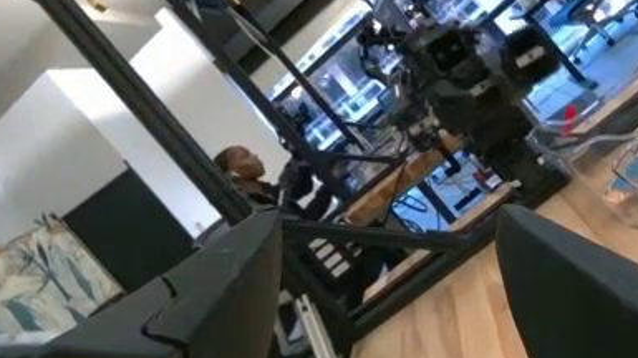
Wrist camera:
Depth comparison between the point at (70, 237) and the point at (630, 198): which is farther?
=> the point at (70, 237)
distance camera the point at (125, 226)
Roughly is fine.
=> 3.5m
Say the depth of the point at (221, 90). Roughly is fine.
=> 3.6m
From this vantage point, how far off is the point at (428, 101)? Roughly is fine.
=> 0.6m
